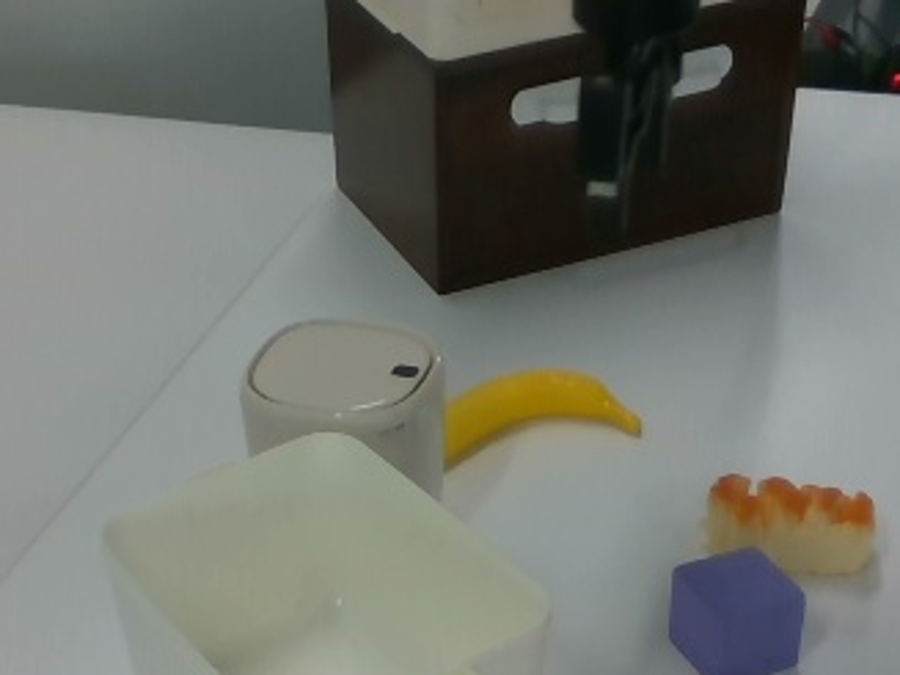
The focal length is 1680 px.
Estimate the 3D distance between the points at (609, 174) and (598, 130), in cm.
2.7
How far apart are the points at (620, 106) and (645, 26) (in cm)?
4.9
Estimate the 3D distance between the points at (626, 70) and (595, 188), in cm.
7.3
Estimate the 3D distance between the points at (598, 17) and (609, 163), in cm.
8.3
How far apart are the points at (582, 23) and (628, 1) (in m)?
0.04
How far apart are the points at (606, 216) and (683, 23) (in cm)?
12.1
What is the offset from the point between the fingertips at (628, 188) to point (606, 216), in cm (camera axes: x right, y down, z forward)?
-2.2, 2.6, -4.5
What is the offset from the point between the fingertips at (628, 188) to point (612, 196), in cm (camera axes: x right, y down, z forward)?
-2.0, 1.6, -5.6
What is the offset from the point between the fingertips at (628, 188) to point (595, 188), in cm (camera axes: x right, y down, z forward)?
-3.0, 1.1, -5.5
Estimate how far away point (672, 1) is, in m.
0.96
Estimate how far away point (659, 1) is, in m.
0.96
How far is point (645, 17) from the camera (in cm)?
96.2
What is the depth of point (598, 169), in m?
0.99
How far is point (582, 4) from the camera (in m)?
0.98
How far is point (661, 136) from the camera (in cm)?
108.8
